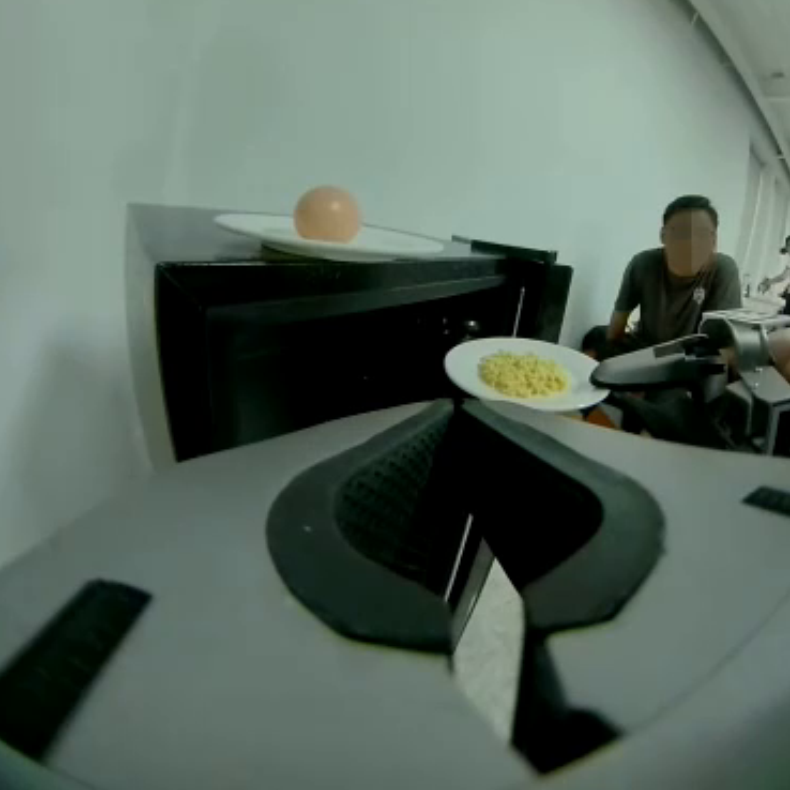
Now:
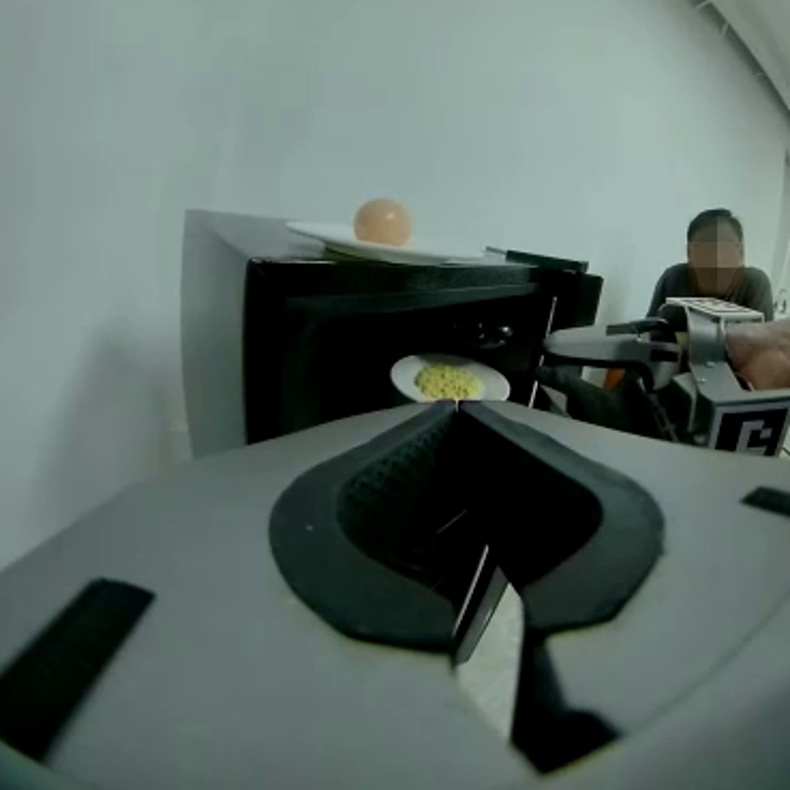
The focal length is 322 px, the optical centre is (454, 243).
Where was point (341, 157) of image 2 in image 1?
[300, 145]
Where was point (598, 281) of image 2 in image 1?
[567, 271]
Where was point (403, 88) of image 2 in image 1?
[366, 73]
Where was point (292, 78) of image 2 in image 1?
[248, 62]
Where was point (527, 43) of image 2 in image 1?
[496, 28]
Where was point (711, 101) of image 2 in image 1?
[679, 91]
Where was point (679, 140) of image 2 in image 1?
[647, 128]
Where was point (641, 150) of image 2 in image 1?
[609, 138]
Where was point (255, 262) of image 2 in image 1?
[166, 267]
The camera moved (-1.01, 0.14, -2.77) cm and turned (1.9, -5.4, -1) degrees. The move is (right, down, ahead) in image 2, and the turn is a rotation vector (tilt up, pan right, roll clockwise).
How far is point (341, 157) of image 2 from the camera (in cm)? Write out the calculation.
Same point in image 1: (300, 145)
Lens distortion: too large to triangulate
Depth by eye ≈ 85.6 cm
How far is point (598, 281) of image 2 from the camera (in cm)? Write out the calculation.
Same point in image 1: (567, 271)
Lens distortion: small
Corrected for the turn = (567, 271) rotated by (-1.9, 5.4, 1) degrees = (602, 285)
Disparity in x = 602 - 598 = 4 px, too small to triangulate
Depth by eye ≈ 40.2 cm
